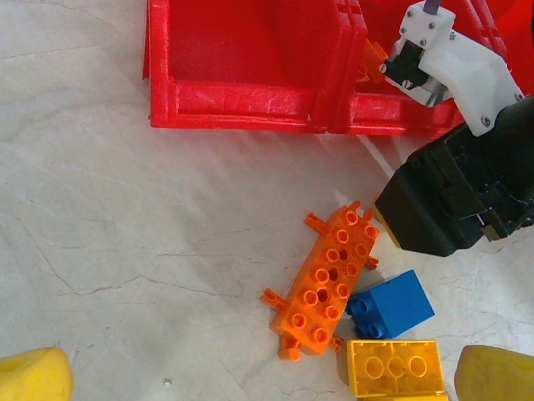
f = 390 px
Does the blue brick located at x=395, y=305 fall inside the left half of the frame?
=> No.
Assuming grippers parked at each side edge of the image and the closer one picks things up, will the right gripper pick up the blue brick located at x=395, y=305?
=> Yes.
